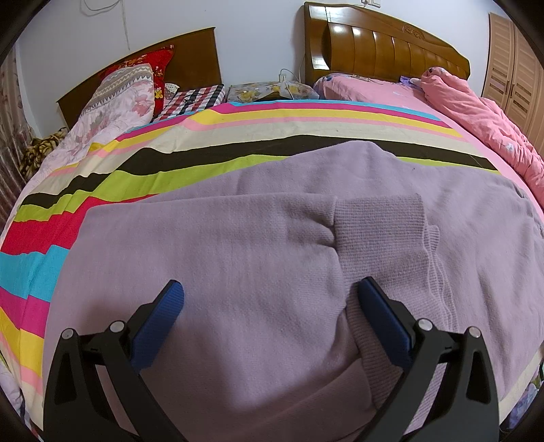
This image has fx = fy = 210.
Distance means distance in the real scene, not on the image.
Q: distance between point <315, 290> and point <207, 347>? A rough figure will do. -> 6 centimeters
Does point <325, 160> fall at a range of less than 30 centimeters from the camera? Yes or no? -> yes
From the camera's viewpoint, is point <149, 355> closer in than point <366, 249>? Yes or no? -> yes
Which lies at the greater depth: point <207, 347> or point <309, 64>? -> point <309, 64>
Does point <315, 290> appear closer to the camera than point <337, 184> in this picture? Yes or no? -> yes
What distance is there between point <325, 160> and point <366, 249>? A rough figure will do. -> 10 centimeters
